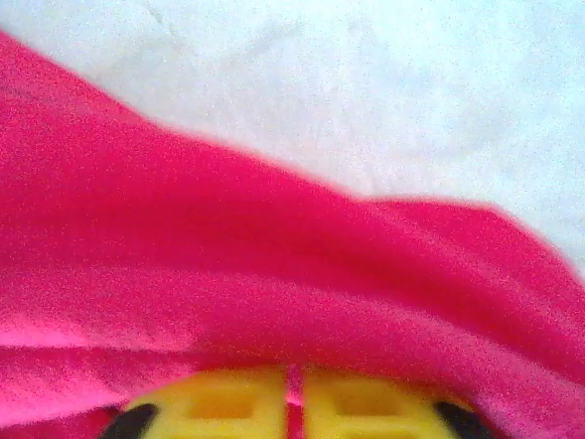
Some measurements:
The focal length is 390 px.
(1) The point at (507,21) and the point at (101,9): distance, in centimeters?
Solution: 18.7
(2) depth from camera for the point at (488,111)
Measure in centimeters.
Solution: 16.8
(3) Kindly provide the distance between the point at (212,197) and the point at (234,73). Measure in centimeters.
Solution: 6.8
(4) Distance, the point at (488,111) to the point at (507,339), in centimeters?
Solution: 9.8
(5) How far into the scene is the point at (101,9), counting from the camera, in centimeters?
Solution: 18.5
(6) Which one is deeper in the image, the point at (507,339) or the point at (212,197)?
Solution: point at (212,197)
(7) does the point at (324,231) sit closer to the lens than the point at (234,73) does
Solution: Yes.
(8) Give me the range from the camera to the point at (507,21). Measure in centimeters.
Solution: 16.8
